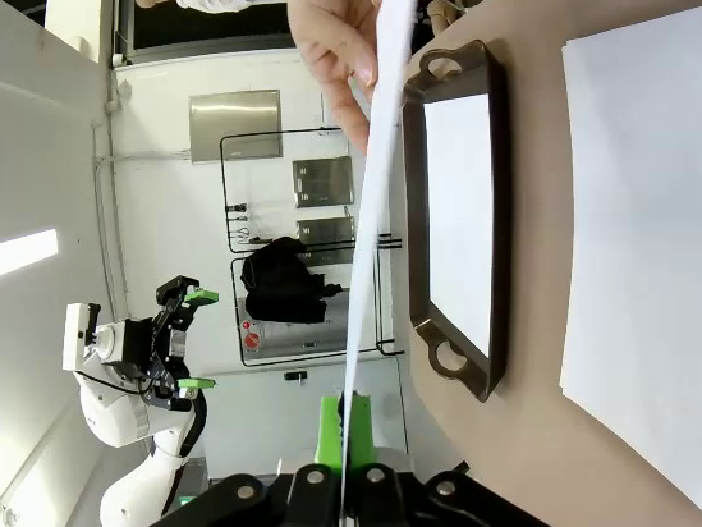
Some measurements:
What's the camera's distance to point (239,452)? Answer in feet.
14.1 feet or so.
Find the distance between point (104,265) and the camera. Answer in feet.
Point (104,265) sits about 10.8 feet away.
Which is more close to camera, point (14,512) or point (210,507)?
Point (210,507), it seems.
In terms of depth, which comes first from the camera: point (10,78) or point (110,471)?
Point (10,78) sits closer.
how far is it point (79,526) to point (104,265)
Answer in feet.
Close to 6.6 feet.
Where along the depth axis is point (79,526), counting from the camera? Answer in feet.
Approximately 7.8 feet.
